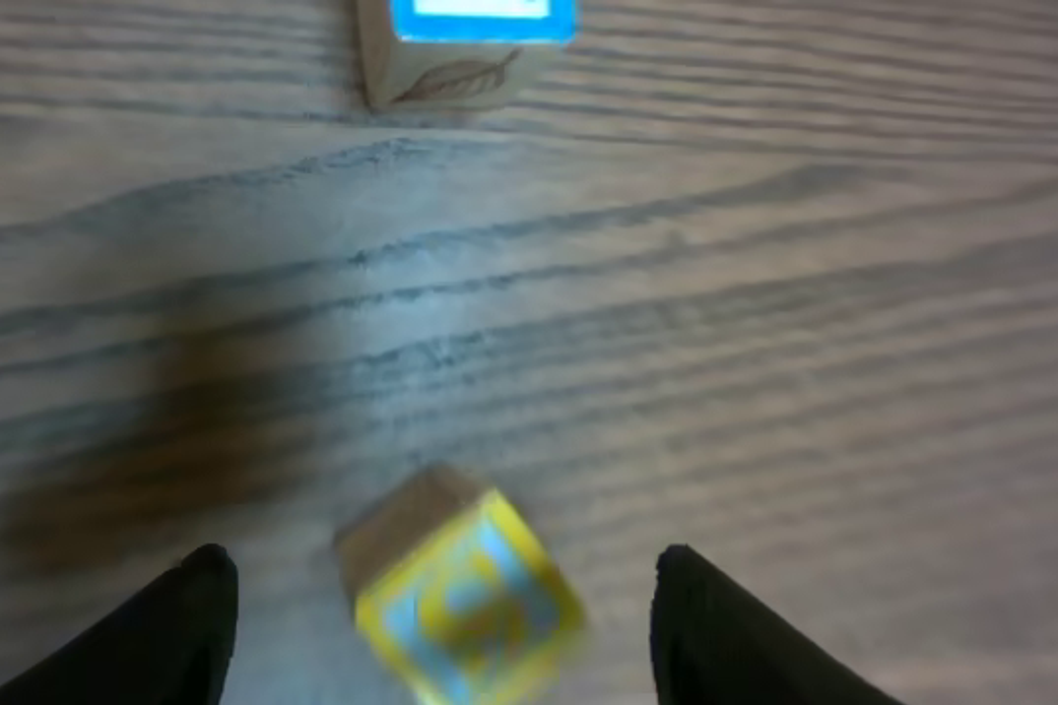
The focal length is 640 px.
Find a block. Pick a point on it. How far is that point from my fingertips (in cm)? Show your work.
Where the fingertips would meet: at (429, 582), depth ≈ 9.5 cm
Block: at (465, 603), depth ≈ 9.8 cm
Forward = object depth − fingertip depth = 9.8 − 9.5 = 0.3 cm
Right of the fingertips ≈ 0.6 cm
Down from the fingertips ≈ 0.4 cm
Straight-line distance = √(forward² + right² + down²) = √(0.3² + 0.6² + 0.4²) = 0.8 cm
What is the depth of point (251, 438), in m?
0.119
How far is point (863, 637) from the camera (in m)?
0.154
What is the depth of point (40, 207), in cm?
11.1
